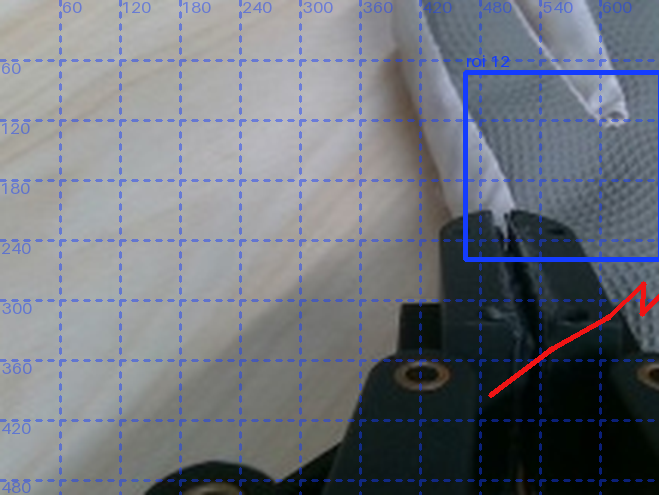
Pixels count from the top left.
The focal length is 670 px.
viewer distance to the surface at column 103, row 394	12 cm
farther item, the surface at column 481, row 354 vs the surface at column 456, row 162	The surface at column 456, row 162
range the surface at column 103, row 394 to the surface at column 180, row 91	6 cm
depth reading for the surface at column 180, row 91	14 cm
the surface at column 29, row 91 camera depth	14 cm
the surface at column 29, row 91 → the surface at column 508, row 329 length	11 cm
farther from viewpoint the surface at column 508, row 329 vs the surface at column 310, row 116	The surface at column 310, row 116
